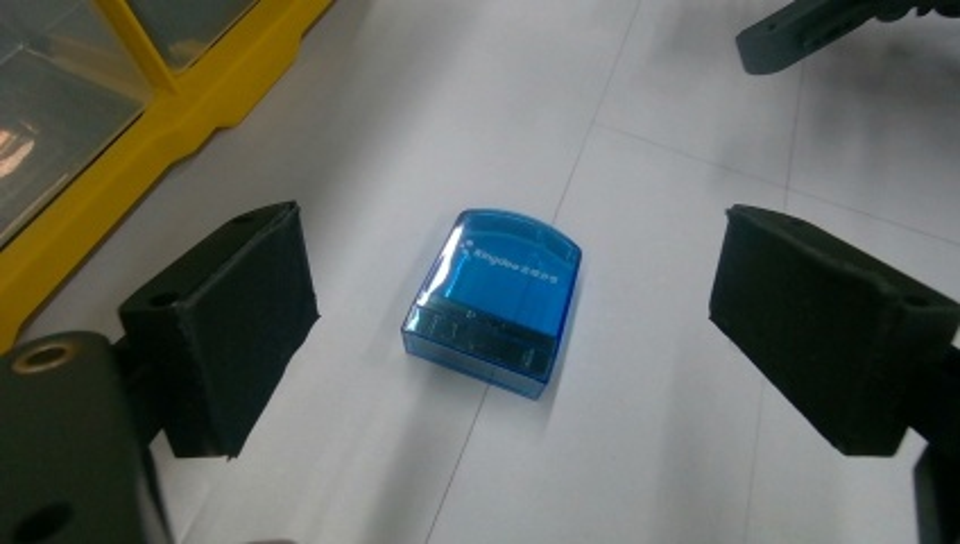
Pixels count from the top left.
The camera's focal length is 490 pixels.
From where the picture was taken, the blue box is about 164 mm away.
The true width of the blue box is 50 mm.
